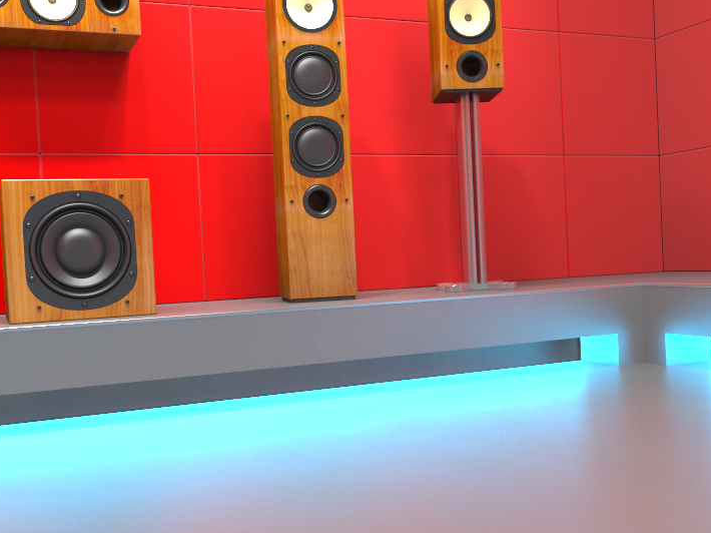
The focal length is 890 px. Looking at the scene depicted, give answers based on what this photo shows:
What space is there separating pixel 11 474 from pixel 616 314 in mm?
1811

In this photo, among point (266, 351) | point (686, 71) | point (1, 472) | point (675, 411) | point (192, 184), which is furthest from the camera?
point (686, 71)

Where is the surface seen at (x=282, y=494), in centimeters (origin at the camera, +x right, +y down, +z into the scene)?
(-12, 37, 143)

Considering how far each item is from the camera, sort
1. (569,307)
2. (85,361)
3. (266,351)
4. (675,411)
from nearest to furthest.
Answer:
1. (675,411)
2. (85,361)
3. (266,351)
4. (569,307)

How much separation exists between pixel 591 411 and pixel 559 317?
67cm

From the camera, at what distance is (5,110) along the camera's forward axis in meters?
2.81

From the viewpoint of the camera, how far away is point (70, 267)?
2.29 metres

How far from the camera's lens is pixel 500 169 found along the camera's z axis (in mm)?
3495

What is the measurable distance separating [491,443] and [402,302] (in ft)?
2.54

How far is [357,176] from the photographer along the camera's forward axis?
3.26 metres

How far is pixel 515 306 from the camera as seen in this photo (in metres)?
2.59

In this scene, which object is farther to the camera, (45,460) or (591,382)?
(591,382)

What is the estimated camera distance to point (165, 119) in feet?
9.83

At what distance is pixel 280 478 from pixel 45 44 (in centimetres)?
185

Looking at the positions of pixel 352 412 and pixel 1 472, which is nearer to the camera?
pixel 1 472

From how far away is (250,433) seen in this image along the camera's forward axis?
196cm

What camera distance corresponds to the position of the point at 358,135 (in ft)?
10.7

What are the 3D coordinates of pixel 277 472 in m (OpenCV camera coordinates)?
(-0.14, 0.37, 1.59)

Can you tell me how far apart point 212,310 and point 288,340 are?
268 mm

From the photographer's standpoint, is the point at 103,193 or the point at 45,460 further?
the point at 103,193

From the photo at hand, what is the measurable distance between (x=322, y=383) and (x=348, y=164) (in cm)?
65

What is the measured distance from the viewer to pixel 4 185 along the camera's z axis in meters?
2.23

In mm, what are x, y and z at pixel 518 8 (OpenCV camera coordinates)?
(647, -1024, 3532)
